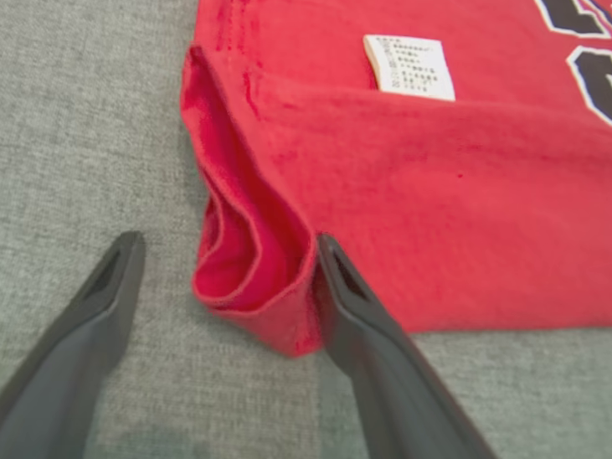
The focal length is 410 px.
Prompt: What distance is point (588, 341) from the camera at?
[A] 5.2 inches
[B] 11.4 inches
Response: [A]

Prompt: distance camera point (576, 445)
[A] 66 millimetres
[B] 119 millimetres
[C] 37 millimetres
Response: [B]

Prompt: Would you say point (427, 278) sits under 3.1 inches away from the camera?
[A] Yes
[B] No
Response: [B]

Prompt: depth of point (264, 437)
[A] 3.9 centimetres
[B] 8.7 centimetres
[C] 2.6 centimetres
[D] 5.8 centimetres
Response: [B]

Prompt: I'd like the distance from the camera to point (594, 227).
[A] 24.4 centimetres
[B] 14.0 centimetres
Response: [B]

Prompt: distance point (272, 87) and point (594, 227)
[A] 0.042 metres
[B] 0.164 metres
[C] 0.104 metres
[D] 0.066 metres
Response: [C]

